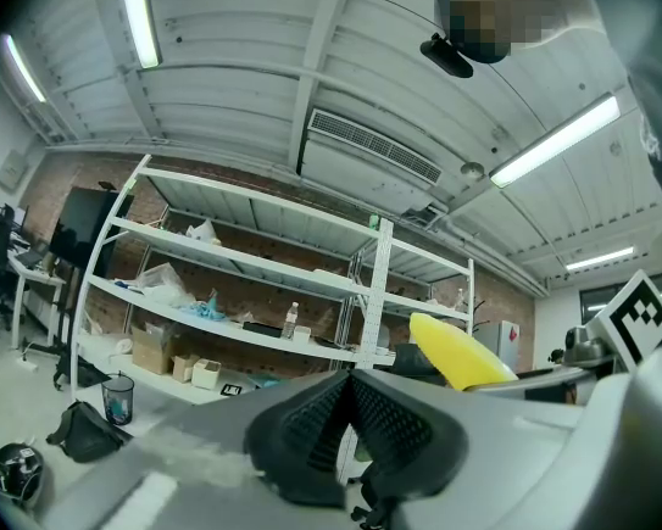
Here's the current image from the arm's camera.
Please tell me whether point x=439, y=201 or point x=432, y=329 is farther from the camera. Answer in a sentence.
The farther one is point x=439, y=201.
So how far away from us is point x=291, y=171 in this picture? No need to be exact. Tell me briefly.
Maybe 1.7 m.
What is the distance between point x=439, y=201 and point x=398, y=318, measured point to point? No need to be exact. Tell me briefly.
About 1.3 m apart.
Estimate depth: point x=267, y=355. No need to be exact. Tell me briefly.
1.4 m from the camera.
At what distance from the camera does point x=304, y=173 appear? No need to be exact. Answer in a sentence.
Its depth is about 1.7 m.
